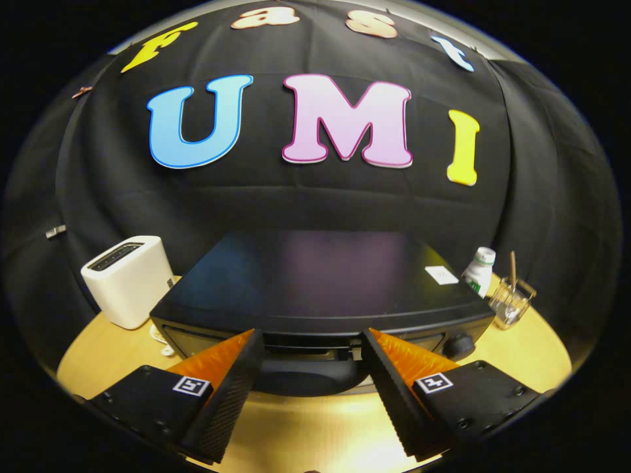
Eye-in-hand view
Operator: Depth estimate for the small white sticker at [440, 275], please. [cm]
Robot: 22.3 cm
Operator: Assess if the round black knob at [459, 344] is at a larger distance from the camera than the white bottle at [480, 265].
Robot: nope
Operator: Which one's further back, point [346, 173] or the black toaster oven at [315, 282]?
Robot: point [346, 173]
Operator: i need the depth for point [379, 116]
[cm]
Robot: 52.1 cm
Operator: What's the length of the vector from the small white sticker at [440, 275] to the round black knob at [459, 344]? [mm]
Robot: 100 mm
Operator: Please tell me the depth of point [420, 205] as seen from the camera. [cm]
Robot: 63.7 cm
